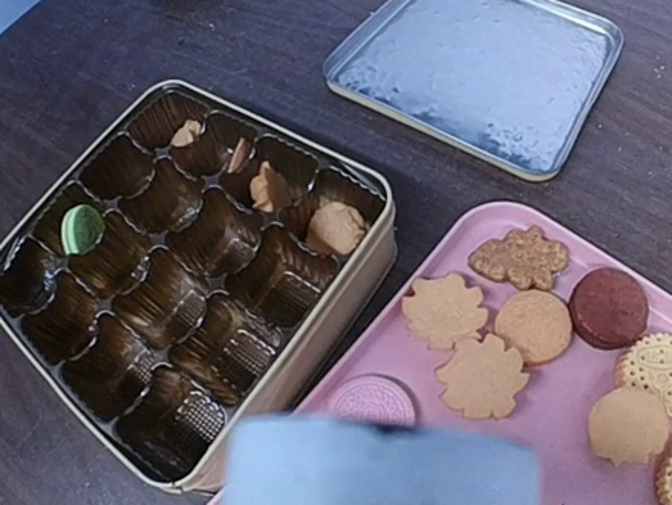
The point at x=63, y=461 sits 25.8 cm from the camera.
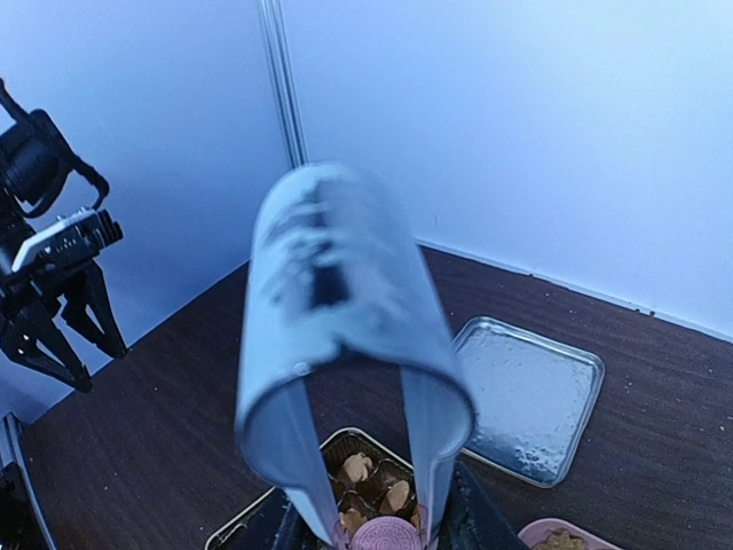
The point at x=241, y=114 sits 64.9 cm from the camera.
